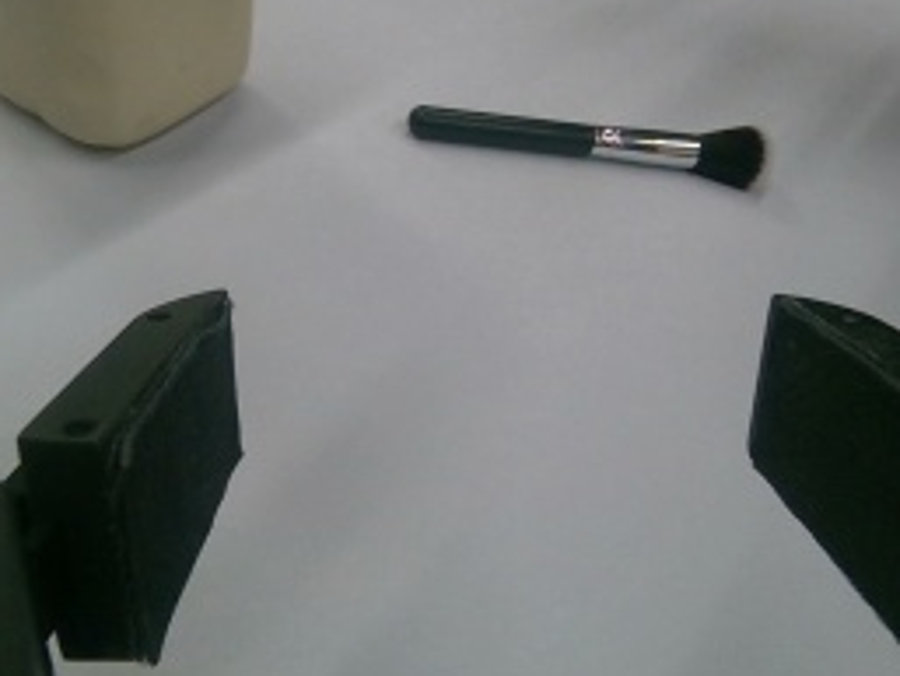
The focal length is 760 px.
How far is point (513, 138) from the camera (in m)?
0.30
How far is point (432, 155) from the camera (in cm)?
29.3
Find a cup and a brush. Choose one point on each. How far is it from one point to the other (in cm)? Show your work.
Cup: pixel (99, 19), depth: about 21.7 cm
Brush: pixel (590, 141), depth: about 30.2 cm
Offset in the image plane: about 16.1 cm
Depth offset = 30.2 - 21.7 = 8.5 cm
Total distance = sqrt(offset in the image plane^2 + depth offset^2) = sqrt(16.1^2 + 8.5^2) = 18.2 cm
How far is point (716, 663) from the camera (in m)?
0.19
